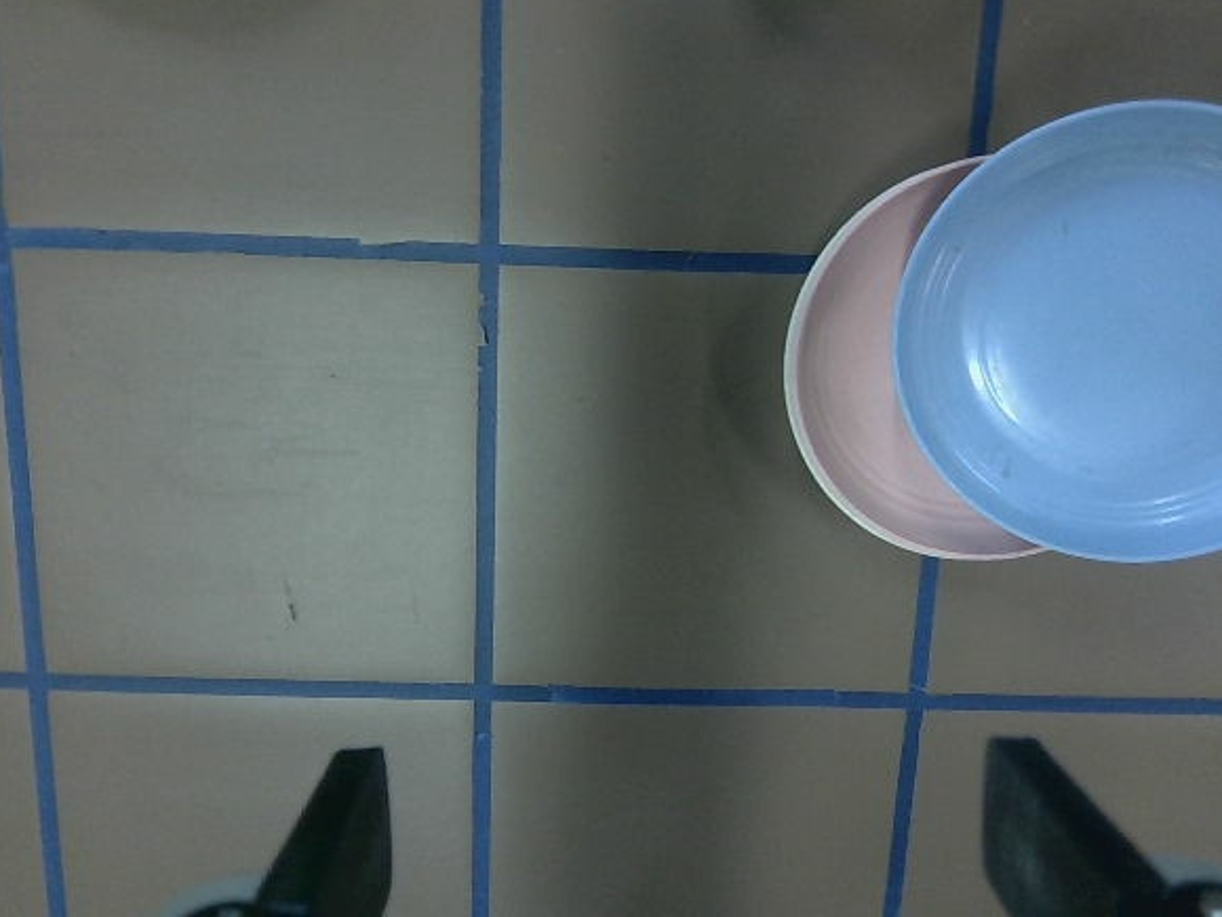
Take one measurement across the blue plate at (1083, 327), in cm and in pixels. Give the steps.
Actual size ≈ 20.9 cm
Edge pixels: (1082, 112), (1082, 555)
Size in the image = 555 - 112 = 443 px
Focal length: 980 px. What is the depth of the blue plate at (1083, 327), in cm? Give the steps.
Depth = focal length × actual size / size in the image = 980 × 20.9 / 443 = 46.2 cm
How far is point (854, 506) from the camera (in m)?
0.496
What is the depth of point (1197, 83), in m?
0.488
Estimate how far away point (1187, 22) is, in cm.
48.1
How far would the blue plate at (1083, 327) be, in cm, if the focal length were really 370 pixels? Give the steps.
Depth = focal length × actual size / size in the image = 370 × 20.9 / 443 = 17.5 cm
